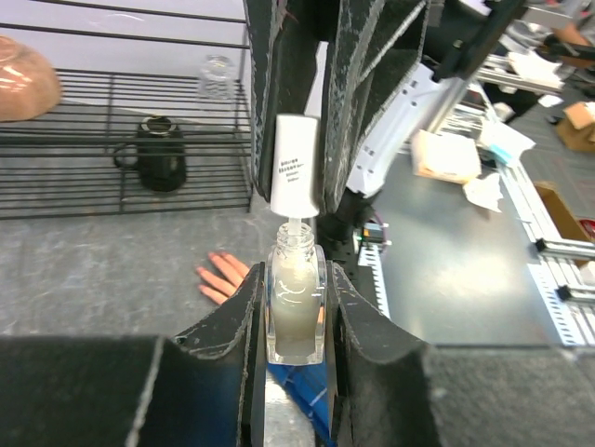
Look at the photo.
[request] which one closer to camera, the spot at pixel column 537, row 176 or the spot at pixel column 117, row 305?
1: the spot at pixel column 117, row 305 2: the spot at pixel column 537, row 176
[reply] 1
[request] Tell me which of the spot at pixel column 505, row 284 and the spot at pixel column 264, row 304 is more distant from the lens.
1: the spot at pixel column 505, row 284 2: the spot at pixel column 264, row 304
[reply] 1
[request] What is the distance between the camera and the spot at pixel column 561, row 47?
1: 75.6 centimetres 2: 185.2 centimetres 3: 290.0 centimetres 4: 118.3 centimetres
[reply] 4
[request] Is the spot at pixel column 220, row 38 or the spot at pixel column 190, row 285 the nearer one?
1: the spot at pixel column 220, row 38 2: the spot at pixel column 190, row 285
[reply] 2
